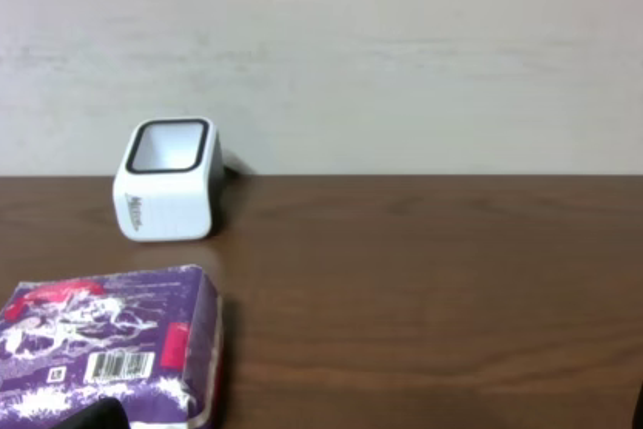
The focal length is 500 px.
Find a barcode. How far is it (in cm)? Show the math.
Position in the image: (116, 364)
Opposite edges: (88, 367), (151, 367)
Apparent size = 151 - 88 = 63 px
Actual size ≈ 3.4 cm
Depth = focal length * actual size / apparent size = 500 * 3.4 / 63 = 27.0 cm
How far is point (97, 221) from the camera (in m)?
0.520
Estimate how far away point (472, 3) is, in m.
0.509
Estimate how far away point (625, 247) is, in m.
0.455
